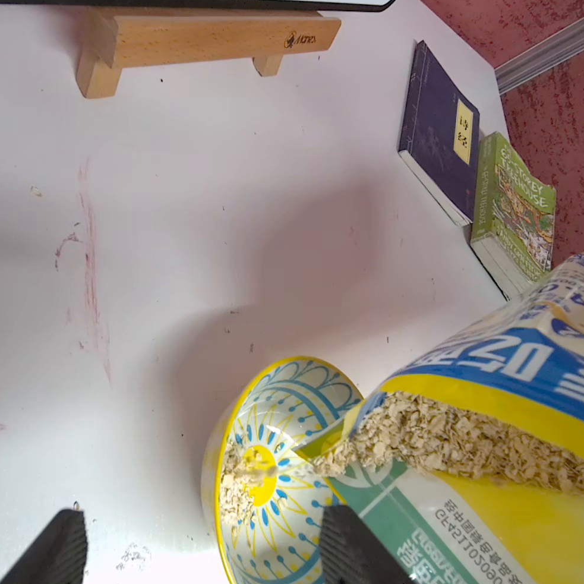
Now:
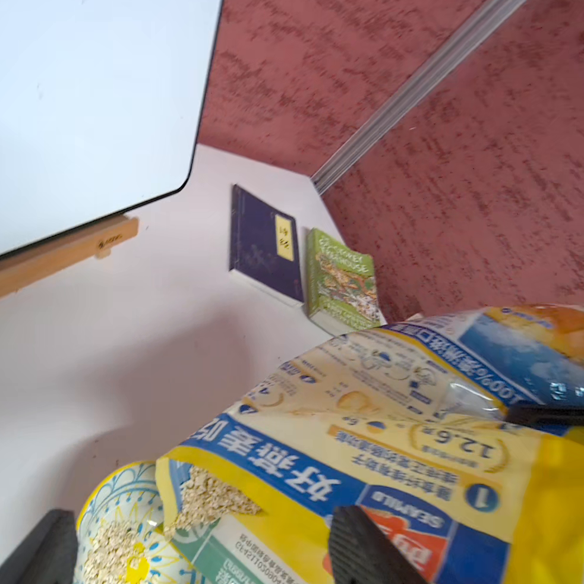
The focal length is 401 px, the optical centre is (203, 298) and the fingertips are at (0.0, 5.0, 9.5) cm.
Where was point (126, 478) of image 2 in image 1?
[286, 373]
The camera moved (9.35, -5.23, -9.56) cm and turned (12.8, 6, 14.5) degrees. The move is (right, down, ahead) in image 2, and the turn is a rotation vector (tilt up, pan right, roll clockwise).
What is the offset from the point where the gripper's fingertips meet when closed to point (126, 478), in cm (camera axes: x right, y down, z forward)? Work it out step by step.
Same point in image 1: (286, 373)
Lens distortion: small
Without the rotation = (286, 373) rotated by (-12.8, -6, -14.5) degrees = (275, 448)
Disparity in x = 275 − 126 = 149 px
Pixels from centre = 275 − 203 = 72 px
Depth = (focal length × move right − pixels from centre × move ahead) / disparity = (401 × 9.35 − 72 × (-9.56)) / 149 = (3749.35 − (-688.32)) / 149 = 4437.67 / 149 = 29.8 cm
Right of the camera ≈ -5.8 cm
Down from the camera ≈ 12.6 cm
From the fingertips = (right, down, depth) − fingertips = (-5.8, 12.6, 29.8) − (0.0, 5.0, 9.5) = (-5.8, 7.6, 20.3) cm
Between the fingers? no
